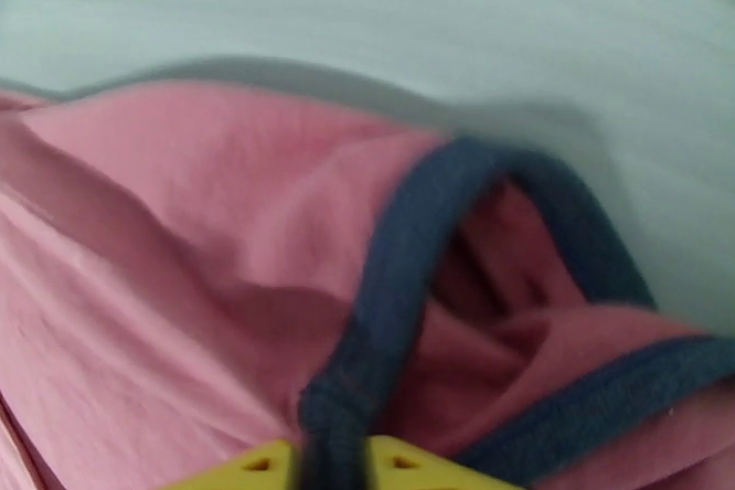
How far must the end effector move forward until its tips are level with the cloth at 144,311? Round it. Around 5 cm to go.
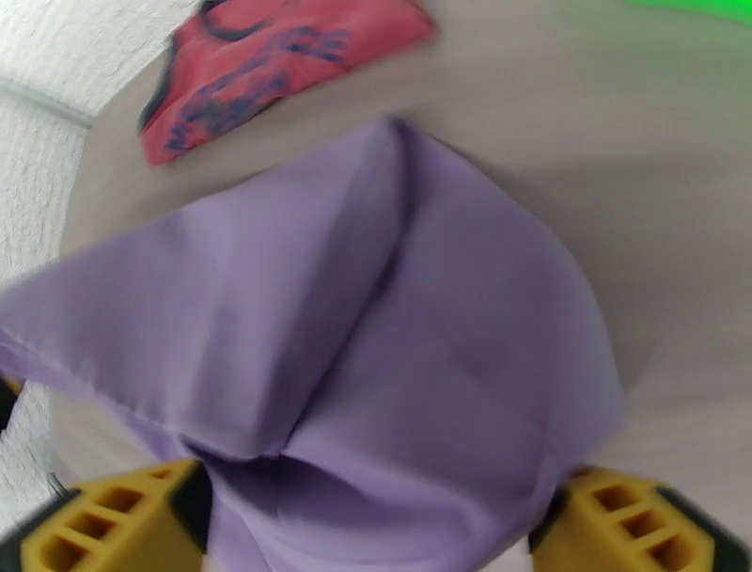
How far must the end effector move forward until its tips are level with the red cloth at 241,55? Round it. Around 30 cm to go.
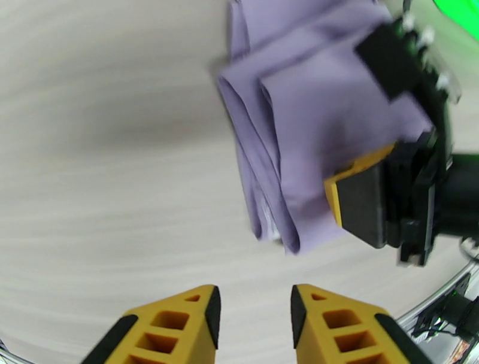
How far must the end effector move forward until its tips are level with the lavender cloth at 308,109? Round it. Around 14 cm to go.
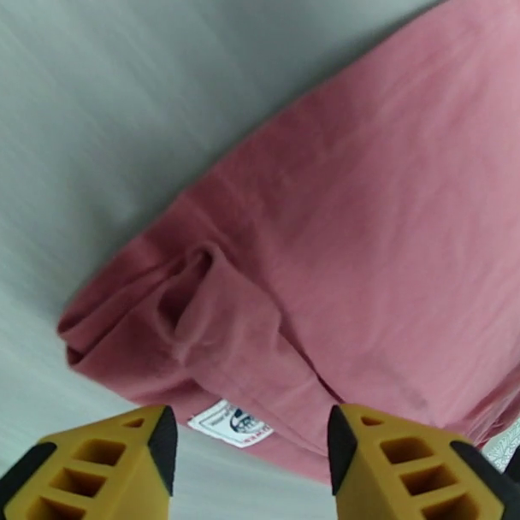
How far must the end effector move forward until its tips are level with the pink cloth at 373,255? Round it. Around 6 cm to go.
